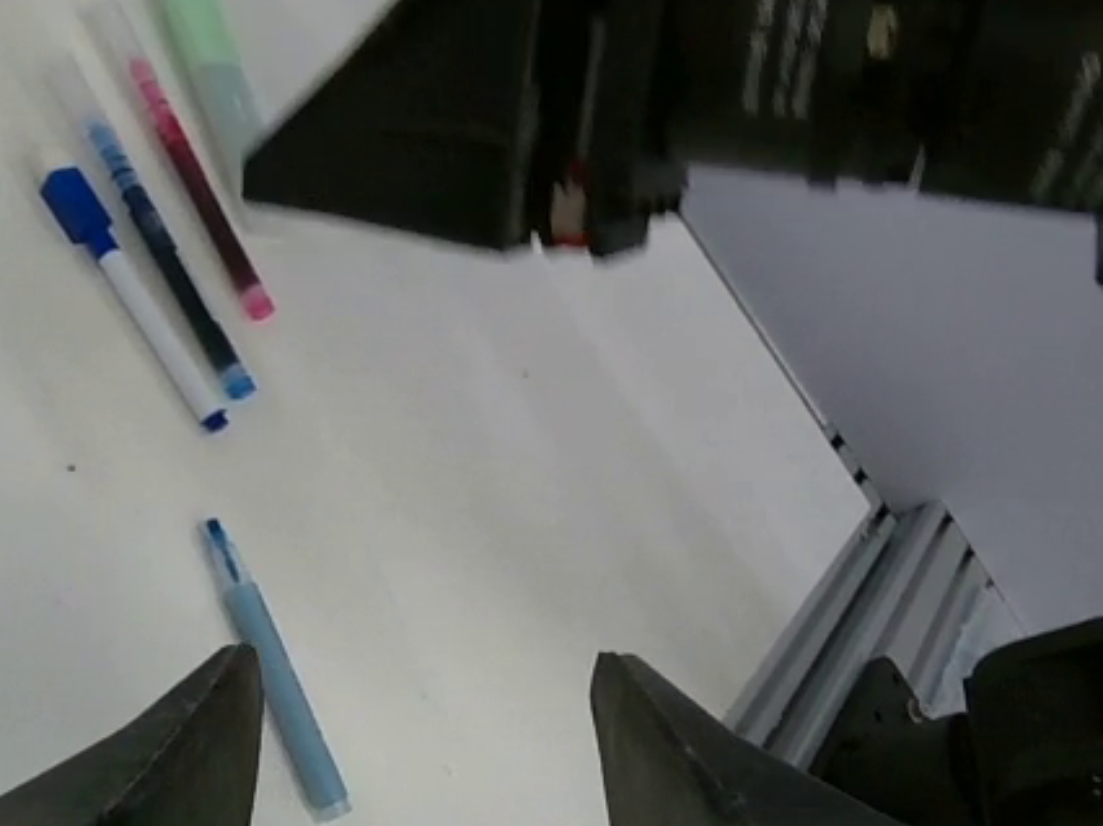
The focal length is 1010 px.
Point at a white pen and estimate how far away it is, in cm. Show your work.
Location: (66, 187)
Opposite edges: (42, 154), (219, 428)
Size in the image = sqrt((219 - 42)**2 + (428 - 154)**2) = 326 px
True size ~ 11.7 cm
Depth = focal length * true size / size in the image = 1010 * 11.7 / 326 = 36.2 cm
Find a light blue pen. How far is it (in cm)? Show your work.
Location: (244, 602)
Opposite edges: (212, 522), (335, 816)
Size in the image = sqrt((335 - 212)**2 + (816 - 522)**2) = 319 px
True size ~ 10.4 cm
Depth = focal length * true size / size in the image = 1010 * 10.4 / 319 = 32.9 cm
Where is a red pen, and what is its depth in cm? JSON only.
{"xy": [112, 24], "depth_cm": 40.0}
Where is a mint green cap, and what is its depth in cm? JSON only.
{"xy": [192, 6], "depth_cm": 41.2}
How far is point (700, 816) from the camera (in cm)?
9.7
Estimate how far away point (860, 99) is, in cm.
19.6
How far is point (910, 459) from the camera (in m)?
0.74
